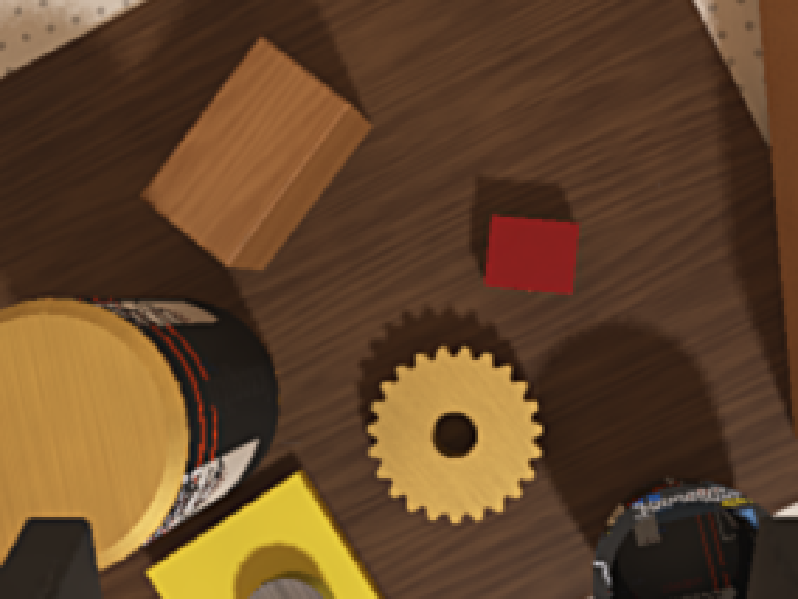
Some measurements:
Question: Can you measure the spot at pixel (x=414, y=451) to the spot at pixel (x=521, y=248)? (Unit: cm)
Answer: 8 centimeters.

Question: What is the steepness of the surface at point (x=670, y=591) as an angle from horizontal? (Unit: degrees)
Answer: 0°.

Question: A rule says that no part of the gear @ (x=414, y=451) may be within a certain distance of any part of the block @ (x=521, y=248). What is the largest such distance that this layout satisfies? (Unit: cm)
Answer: 2 centimeters.

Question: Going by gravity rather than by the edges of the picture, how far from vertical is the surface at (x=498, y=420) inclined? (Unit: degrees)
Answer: 90°.

